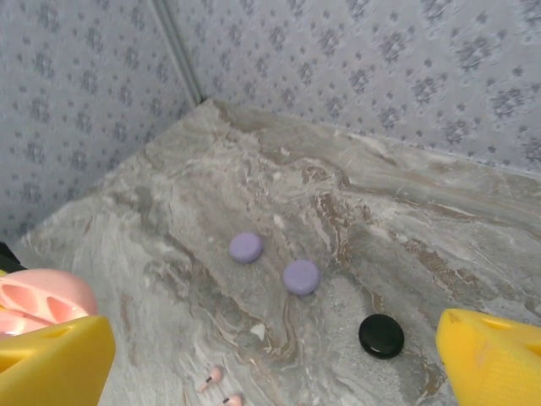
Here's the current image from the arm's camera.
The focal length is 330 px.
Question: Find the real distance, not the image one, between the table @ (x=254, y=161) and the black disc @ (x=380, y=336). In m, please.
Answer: About 0.404 meters

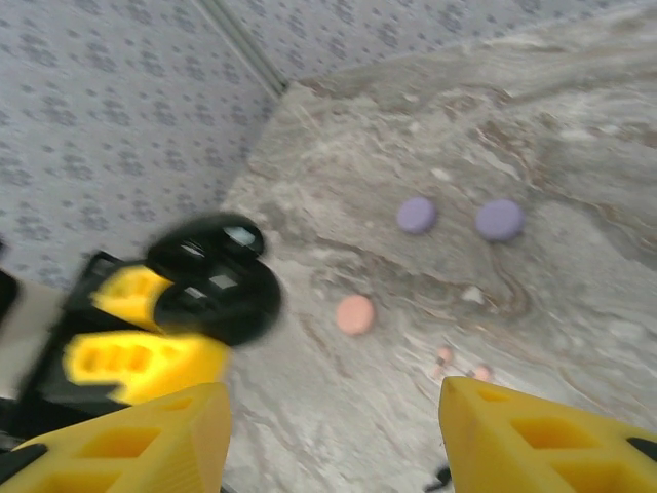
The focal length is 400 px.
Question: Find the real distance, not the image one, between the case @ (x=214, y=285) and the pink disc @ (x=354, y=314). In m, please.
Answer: About 0.344 meters

